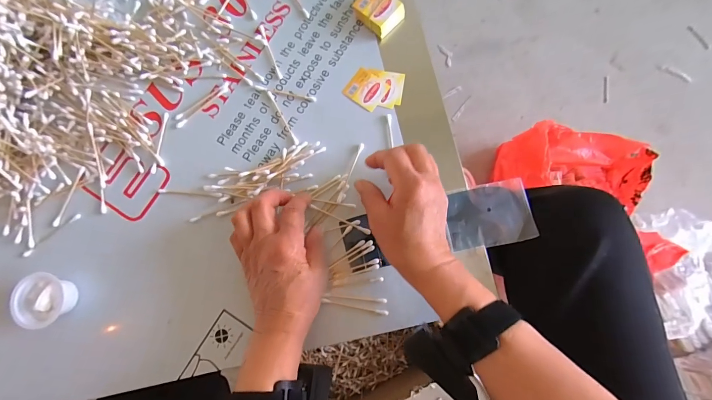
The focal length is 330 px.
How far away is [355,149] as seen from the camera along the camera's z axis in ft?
1.240

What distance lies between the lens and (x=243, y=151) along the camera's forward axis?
384mm

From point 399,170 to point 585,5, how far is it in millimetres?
975

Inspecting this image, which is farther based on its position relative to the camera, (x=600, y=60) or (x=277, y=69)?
(x=600, y=60)

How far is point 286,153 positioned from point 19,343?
0.354m

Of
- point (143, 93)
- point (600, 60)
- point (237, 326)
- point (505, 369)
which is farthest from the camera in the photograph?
point (600, 60)

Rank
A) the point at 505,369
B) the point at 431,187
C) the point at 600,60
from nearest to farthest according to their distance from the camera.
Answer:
1. the point at 505,369
2. the point at 431,187
3. the point at 600,60

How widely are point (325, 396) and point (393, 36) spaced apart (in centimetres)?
39.6

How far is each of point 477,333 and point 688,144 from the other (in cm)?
94.7

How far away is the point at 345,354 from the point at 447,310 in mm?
521

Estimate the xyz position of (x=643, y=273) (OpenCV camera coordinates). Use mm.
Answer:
(270, 69, 313)

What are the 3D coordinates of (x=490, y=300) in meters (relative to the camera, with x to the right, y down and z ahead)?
(0.106, 0.079, 0.263)

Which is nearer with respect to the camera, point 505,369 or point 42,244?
point 505,369

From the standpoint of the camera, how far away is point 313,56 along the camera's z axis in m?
0.399

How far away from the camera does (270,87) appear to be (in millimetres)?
393

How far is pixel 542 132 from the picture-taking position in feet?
2.043

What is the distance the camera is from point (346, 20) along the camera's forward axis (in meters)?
0.405

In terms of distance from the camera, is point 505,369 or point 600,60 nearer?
point 505,369

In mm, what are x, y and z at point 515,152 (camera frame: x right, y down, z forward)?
(317, -95, 662)

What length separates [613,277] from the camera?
0.307m

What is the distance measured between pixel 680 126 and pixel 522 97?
38.7cm

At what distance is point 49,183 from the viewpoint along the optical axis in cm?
36.8

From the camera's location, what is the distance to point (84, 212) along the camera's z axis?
1.234ft
